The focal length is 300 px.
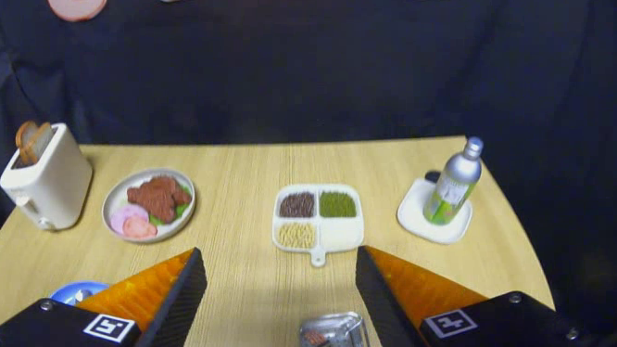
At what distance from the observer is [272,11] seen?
1.744ft

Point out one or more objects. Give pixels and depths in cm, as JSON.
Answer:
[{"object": "bottle", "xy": [454, 183], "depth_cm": 43.0}, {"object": "blue plate", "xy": [78, 291], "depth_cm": 36.2}, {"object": "white coaster", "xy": [417, 213], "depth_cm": 53.7}, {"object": "white toaster", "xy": [48, 183], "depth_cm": 42.0}, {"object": "wooden table", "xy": [254, 304], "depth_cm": 41.2}]

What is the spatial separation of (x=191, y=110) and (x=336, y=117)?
1.252 ft

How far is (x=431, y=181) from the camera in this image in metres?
0.60

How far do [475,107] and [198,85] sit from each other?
0.72 metres

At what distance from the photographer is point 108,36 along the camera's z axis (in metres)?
0.57

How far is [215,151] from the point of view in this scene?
2.356 ft

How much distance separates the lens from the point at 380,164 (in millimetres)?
658

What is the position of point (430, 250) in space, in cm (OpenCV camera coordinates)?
(20.8, 15.5, 47.7)

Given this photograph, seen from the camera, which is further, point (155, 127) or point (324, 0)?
point (155, 127)

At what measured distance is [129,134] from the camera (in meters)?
0.83

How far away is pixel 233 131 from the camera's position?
778 mm

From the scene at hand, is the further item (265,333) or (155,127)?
(155,127)

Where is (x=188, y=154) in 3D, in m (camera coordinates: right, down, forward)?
(-0.295, -0.048, 0.709)

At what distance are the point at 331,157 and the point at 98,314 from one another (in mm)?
637

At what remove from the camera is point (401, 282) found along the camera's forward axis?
0.12m

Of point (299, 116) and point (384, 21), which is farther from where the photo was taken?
point (299, 116)

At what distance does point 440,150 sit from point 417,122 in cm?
11.0
